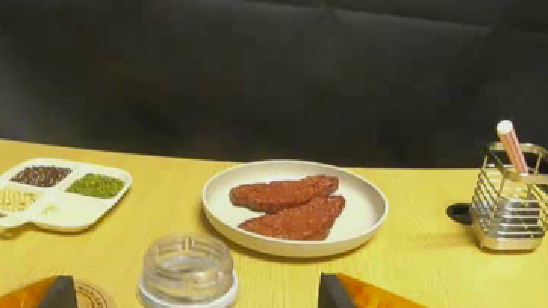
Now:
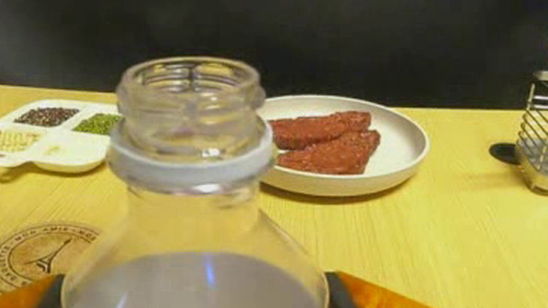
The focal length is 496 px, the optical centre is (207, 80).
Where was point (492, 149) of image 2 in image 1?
[449, 209]
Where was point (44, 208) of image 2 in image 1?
[45, 265]
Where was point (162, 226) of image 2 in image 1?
out of view
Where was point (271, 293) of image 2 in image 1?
out of view
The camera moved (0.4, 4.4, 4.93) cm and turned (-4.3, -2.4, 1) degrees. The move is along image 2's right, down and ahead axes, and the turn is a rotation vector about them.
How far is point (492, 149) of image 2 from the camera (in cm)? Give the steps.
Match in image 1: (449, 209)
Lens distortion: too large to triangulate
Depth ≈ 44.4 cm
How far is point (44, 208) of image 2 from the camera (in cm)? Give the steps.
Match in image 1: (45, 265)
Lens distortion: too large to triangulate
Depth ≈ 33.6 cm
